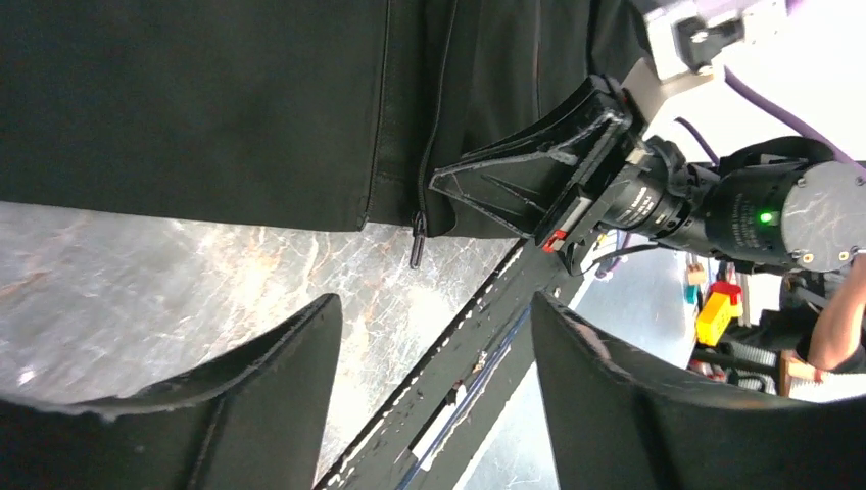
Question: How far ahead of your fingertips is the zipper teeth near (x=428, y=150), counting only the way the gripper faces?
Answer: roughly 17.3 centimeters

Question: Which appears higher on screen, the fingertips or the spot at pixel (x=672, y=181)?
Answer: the spot at pixel (x=672, y=181)

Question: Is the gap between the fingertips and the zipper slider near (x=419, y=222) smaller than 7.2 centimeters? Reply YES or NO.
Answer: NO

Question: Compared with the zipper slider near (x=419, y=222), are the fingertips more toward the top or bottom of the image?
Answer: bottom

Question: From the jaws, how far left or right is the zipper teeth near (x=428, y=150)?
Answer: 0.5 centimeters left

